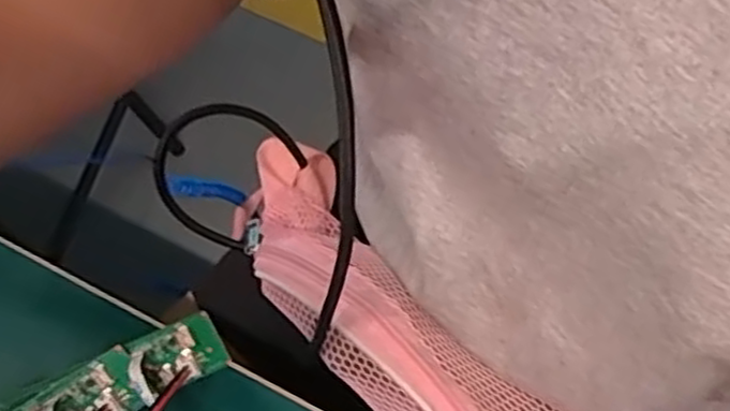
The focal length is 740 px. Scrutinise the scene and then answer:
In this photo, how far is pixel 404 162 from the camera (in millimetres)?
319

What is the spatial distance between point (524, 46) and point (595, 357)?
117 mm

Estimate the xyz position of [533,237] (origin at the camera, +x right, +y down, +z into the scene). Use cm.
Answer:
(6.1, 1.1, 26.0)

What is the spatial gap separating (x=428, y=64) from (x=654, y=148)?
86mm

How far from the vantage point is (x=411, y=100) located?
0.28m

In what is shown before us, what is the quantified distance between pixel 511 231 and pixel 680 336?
88mm

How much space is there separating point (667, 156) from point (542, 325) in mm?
118

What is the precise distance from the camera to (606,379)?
0.26m

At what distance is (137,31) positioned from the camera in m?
0.29

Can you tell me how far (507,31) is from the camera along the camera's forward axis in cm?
21.5

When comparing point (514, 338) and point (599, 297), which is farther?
point (514, 338)

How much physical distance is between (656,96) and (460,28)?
65 millimetres

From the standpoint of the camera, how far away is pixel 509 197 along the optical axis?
0.26 m

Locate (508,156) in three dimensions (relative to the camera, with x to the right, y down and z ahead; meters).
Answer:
(0.046, -0.015, 0.231)

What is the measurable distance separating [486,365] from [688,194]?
164 mm

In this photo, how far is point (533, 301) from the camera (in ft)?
0.93

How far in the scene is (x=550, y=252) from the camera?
0.26 meters

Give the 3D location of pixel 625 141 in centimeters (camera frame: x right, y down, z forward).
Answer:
(7.0, -1.7, 19.1)

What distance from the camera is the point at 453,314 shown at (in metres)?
0.32
